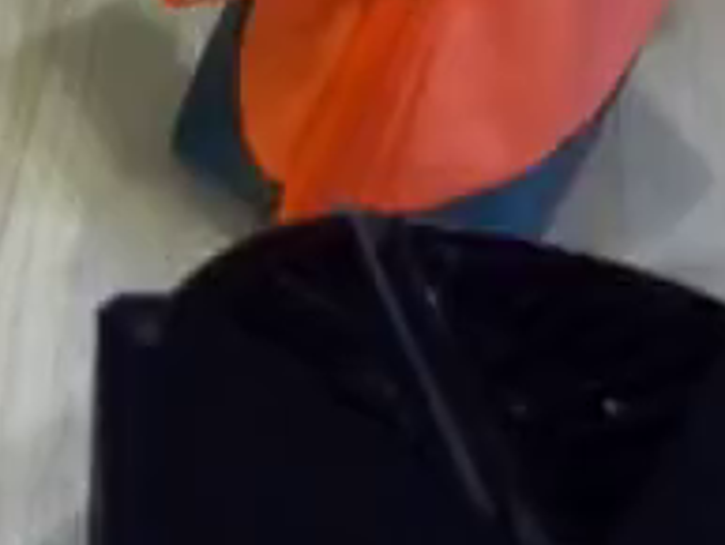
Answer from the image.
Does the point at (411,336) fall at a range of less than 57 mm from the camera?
no
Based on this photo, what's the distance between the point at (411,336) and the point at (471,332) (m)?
0.006 m
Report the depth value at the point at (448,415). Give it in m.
0.130 m
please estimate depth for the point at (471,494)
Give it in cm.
12.0 cm
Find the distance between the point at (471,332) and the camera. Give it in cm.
14.2 cm
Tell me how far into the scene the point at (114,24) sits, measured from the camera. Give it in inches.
12.8 in
